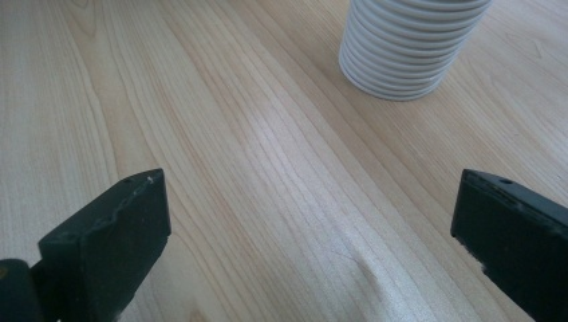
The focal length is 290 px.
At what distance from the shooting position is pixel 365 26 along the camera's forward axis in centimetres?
16.2

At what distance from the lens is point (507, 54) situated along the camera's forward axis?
216 mm

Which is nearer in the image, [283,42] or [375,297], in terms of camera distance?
[375,297]

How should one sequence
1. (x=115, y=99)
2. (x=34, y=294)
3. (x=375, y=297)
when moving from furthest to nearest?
(x=115, y=99)
(x=375, y=297)
(x=34, y=294)

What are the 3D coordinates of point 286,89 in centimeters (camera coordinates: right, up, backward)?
(0.2, 4.7, -19.4)

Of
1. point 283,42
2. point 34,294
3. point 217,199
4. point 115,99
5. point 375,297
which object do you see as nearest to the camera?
point 34,294

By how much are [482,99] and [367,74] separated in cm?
8.2

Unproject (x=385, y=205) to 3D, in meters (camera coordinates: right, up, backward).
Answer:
(0.054, -0.024, -0.154)

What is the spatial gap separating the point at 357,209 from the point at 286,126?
0.213ft

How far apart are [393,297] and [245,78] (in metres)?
0.155

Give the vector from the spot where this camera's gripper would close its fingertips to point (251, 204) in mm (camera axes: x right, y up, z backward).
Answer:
(-26, -16, -40)

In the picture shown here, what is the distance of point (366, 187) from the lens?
159 mm

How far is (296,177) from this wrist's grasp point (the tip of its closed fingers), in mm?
49

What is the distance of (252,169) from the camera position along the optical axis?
0.163 m

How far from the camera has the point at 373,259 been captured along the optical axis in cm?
14.0

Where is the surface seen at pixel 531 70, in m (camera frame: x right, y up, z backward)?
(0.178, 0.065, -0.207)

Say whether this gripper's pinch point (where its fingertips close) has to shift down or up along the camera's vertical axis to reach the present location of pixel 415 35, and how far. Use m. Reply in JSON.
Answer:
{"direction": "up", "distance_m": 0.070}

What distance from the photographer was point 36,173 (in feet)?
0.524

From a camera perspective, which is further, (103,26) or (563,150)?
(103,26)

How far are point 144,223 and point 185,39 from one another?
18.2cm

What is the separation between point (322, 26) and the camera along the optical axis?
0.228 metres

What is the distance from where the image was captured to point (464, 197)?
3.29 inches

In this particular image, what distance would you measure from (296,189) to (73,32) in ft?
0.695

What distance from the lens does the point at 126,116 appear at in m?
0.181

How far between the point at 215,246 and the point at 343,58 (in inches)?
5.63

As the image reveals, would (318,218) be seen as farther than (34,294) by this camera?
Yes

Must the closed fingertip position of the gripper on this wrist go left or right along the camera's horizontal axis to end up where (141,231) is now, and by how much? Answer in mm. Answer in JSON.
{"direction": "left", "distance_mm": 45}
